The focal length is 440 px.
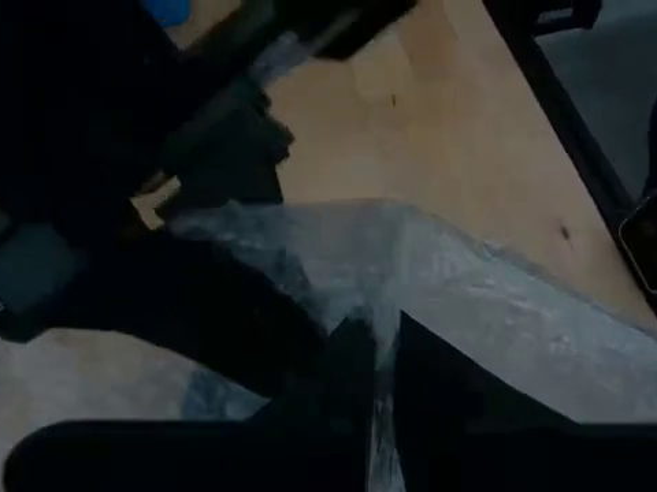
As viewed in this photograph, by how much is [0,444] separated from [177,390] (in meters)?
0.108

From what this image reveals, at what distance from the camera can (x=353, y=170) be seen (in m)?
0.309

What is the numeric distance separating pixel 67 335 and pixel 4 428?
6.0 cm

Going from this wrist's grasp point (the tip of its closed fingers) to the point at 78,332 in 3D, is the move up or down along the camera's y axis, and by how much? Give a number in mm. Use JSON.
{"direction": "down", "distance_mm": 35}

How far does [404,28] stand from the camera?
14.69 inches

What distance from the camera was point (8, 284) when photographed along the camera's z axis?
100 mm

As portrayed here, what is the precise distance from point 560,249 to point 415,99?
15.2cm

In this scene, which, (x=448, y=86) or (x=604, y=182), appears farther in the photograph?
(x=448, y=86)

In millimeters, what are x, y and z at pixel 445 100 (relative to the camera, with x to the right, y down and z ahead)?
(87, -108, 327)

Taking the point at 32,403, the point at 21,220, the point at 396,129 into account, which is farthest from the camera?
the point at 396,129

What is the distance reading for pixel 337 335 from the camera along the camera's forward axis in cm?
8.7

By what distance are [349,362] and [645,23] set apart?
1.634 m

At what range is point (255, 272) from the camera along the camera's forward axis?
11.4 centimetres

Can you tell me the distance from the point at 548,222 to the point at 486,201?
0.038 m

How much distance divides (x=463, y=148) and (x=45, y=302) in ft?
0.881

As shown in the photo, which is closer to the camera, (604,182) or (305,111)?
(604,182)

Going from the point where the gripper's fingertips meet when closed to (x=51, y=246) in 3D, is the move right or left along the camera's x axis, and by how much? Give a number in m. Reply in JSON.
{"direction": "left", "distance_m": 0.074}

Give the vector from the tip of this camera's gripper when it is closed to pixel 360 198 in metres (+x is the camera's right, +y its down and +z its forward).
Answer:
(0.010, -0.052, 0.187)

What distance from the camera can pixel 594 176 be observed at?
27.7cm

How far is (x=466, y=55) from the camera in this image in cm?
34.6

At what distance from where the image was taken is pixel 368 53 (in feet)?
1.192

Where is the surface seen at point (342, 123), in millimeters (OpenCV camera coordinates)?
(11, -91, 331)

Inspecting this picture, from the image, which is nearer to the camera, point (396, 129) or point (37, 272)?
point (37, 272)

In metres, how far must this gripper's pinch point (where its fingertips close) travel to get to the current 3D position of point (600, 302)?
0.190

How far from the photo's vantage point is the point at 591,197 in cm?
27.1

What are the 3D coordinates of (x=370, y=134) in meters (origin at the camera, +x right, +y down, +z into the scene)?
(0.030, -0.081, 0.322)

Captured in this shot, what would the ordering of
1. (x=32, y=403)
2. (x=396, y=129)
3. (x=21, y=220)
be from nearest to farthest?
(x=21, y=220)
(x=32, y=403)
(x=396, y=129)
